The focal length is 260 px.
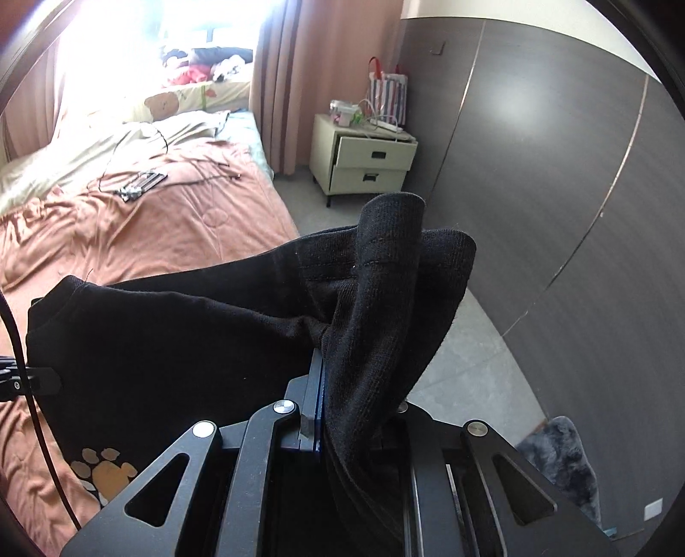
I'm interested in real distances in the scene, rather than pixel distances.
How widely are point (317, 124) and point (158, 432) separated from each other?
1490 millimetres

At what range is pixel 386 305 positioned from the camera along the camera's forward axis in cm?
7.8

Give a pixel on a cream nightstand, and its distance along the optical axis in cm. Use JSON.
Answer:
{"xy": [364, 158], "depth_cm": 121.0}

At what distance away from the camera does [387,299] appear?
7.8 centimetres

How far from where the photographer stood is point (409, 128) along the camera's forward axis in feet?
4.52

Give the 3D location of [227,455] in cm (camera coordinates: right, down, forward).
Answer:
(-3.4, 4.9, 6.7)

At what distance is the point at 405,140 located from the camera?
1.20 metres

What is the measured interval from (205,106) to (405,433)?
1613 millimetres

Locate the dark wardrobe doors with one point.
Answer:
(556, 193)

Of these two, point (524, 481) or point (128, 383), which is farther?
point (128, 383)

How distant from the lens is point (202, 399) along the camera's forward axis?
13.8cm

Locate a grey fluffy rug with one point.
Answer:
(561, 459)

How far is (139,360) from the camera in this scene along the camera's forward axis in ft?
0.44

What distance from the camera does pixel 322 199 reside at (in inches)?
53.92

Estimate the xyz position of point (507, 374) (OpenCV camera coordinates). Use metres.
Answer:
(0.676, 0.332, 0.924)

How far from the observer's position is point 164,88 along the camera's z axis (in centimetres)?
95.1

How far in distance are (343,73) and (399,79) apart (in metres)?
0.30

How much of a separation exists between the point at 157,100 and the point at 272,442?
165.6cm

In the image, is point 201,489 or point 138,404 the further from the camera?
point 138,404
